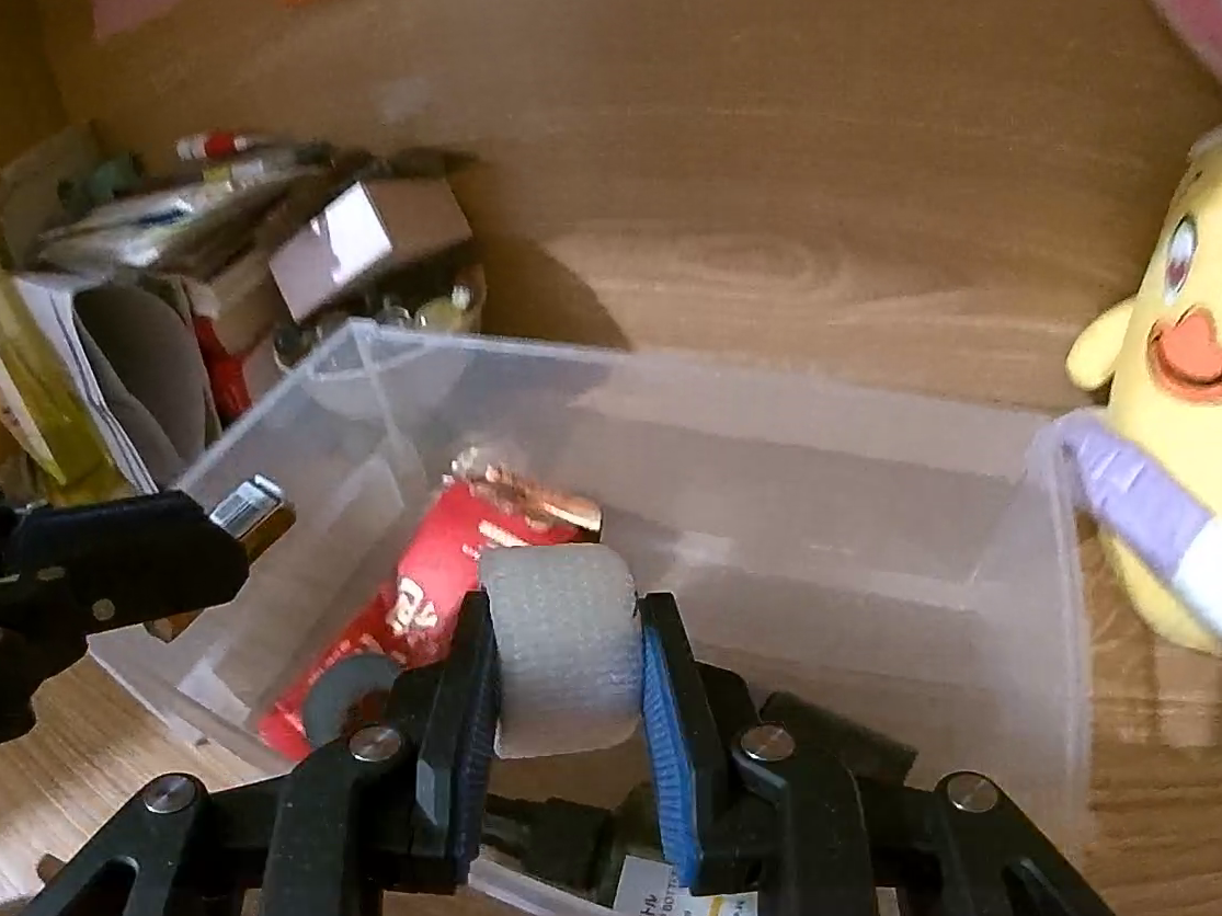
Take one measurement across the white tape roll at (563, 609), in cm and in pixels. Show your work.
True size ≈ 3.7 cm
Opposite edges: (555, 547), (573, 751)
Size in pixels = √((573 - 555)² + (751 - 547)²) = 205 px
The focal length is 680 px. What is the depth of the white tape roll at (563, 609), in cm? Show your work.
Distance from the camera = focal length × true size / size in pixels = 680 × 3.7 / 205 = 12.3 cm
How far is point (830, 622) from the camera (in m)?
0.21
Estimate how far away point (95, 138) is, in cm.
38.0
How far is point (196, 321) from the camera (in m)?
0.30
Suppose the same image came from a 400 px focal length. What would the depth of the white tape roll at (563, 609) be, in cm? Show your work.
Distance from the camera = focal length × true size / size in pixels = 400 × 3.7 / 205 = 7.2 cm
